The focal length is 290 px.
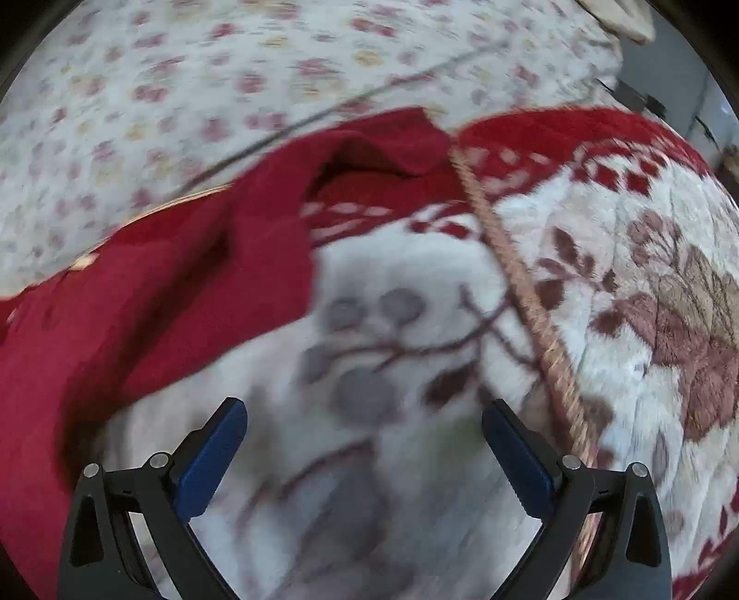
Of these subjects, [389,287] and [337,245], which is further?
[337,245]

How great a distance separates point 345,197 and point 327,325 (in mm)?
129

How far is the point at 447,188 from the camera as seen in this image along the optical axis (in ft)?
0.716

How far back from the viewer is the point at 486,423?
0.102 m

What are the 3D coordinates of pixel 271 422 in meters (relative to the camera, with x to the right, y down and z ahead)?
(-0.040, 0.045, 0.111)

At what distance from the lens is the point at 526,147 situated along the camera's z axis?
18.8cm

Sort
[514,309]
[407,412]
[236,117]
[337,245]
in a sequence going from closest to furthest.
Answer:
[407,412]
[514,309]
[337,245]
[236,117]

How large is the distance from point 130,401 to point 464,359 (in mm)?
178

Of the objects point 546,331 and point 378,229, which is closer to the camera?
point 546,331

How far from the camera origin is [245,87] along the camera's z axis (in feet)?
0.630

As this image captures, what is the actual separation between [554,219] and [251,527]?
0.248 m

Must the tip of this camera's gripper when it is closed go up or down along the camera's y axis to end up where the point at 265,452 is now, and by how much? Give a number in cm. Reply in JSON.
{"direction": "down", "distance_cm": 1.9}

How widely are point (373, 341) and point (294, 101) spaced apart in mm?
244

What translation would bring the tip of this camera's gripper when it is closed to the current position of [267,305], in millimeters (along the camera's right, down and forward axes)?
(-48, -43, 2)

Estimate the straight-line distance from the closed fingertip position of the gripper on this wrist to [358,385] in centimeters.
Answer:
1.2

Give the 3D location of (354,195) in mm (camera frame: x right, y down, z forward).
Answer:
(-8, -102, 221)

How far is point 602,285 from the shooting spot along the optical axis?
0.128m

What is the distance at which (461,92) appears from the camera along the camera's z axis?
0.220 meters

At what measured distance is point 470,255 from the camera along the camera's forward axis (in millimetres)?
172

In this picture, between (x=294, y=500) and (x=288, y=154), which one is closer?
(x=294, y=500)

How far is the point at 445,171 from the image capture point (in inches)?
8.86

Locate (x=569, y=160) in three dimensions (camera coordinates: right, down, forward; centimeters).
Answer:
(17.5, -13.5, 16.7)

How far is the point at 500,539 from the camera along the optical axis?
0.251ft

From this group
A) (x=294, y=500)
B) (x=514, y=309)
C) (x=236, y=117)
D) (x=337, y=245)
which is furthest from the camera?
(x=236, y=117)

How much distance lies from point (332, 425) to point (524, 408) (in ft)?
0.284

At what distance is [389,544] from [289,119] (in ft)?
1.048

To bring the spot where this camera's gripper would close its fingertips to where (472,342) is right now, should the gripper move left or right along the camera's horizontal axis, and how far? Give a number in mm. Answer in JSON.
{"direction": "right", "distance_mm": 52}
